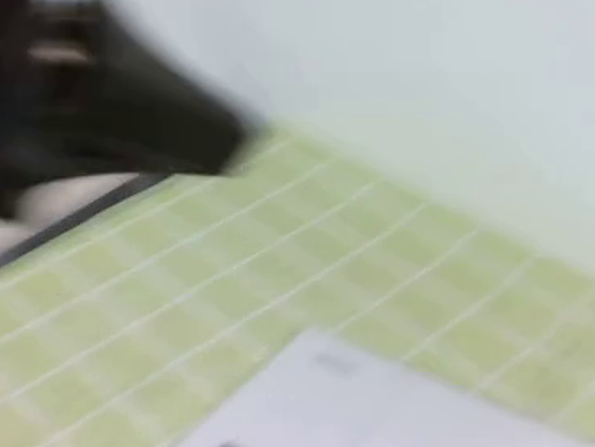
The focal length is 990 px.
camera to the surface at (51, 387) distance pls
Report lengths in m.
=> 0.573
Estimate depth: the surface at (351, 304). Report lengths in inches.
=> 23.8
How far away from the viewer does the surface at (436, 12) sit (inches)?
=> 24.2
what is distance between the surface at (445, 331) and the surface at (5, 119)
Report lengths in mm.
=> 349
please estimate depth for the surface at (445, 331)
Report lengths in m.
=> 0.578
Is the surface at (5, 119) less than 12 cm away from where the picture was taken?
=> No.
